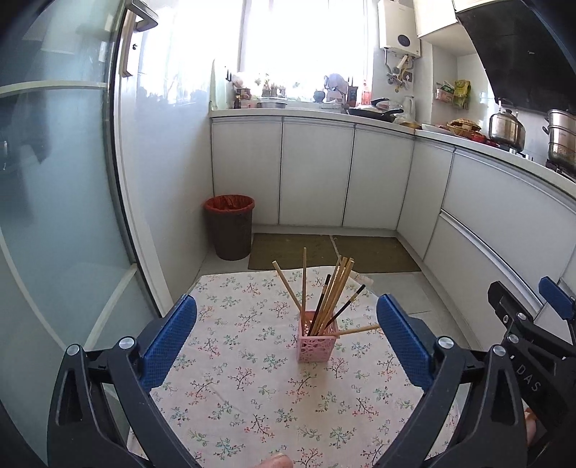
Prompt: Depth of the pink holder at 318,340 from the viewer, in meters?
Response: 0.38 m

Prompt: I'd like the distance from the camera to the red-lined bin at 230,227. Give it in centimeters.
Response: 108 cm

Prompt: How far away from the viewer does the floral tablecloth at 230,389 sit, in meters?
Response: 0.35 m

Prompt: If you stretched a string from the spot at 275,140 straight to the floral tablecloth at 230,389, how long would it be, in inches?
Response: 45 in

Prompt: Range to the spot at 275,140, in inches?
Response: 45 in

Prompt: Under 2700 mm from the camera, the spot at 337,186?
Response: yep

